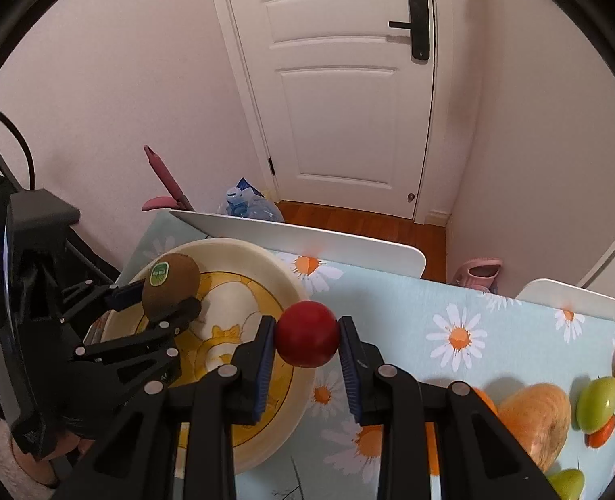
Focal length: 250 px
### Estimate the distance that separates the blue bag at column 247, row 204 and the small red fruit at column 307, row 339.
75.7 centimetres.

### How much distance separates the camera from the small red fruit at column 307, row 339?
10.0 centimetres.

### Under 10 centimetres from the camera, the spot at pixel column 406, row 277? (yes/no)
No.

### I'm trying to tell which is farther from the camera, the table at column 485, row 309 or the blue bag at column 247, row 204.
The blue bag.

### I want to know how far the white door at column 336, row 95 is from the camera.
84.8 centimetres.

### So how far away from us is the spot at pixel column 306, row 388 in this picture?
12.7 centimetres.

